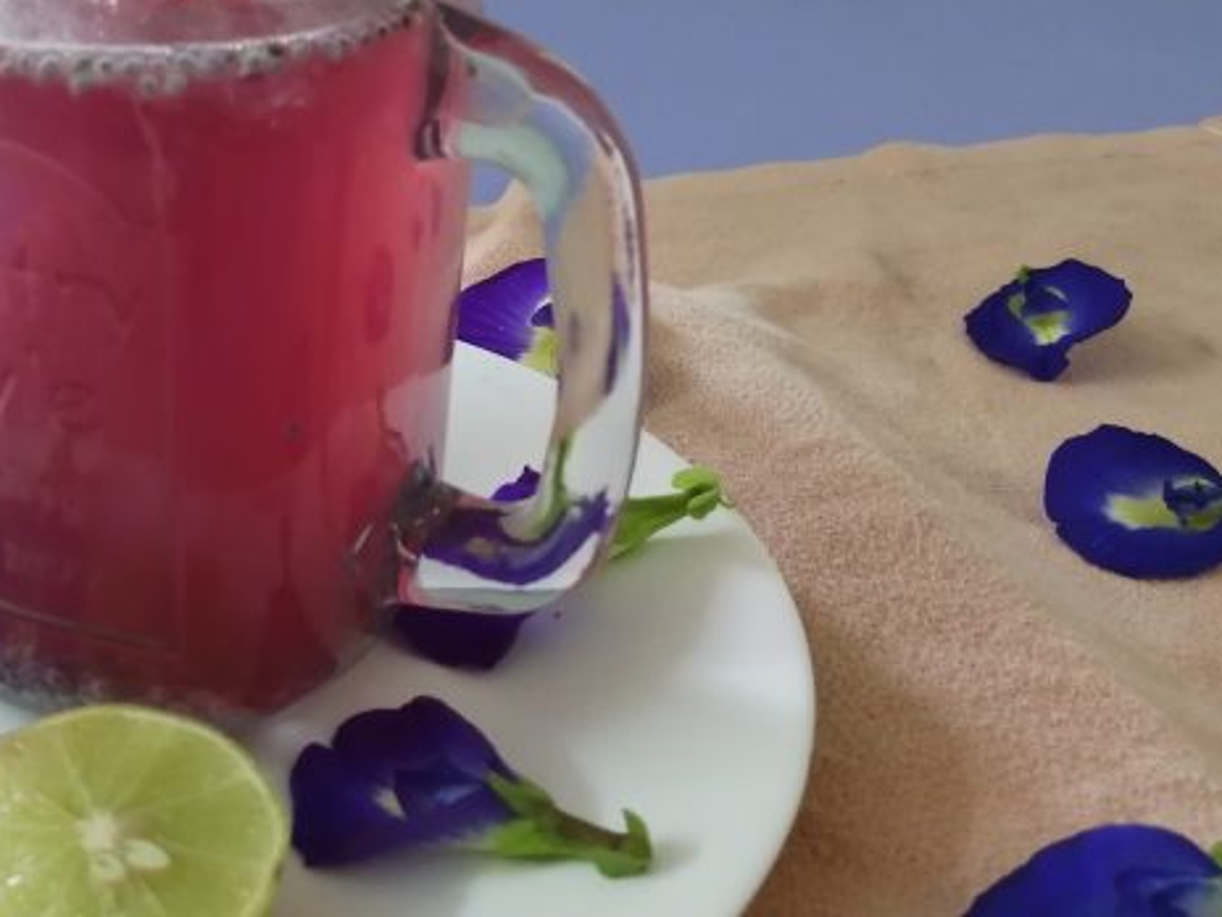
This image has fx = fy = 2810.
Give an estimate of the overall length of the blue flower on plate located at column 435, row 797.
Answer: Maybe 1.7 in.
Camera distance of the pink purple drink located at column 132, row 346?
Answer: Maybe 12.8 in.
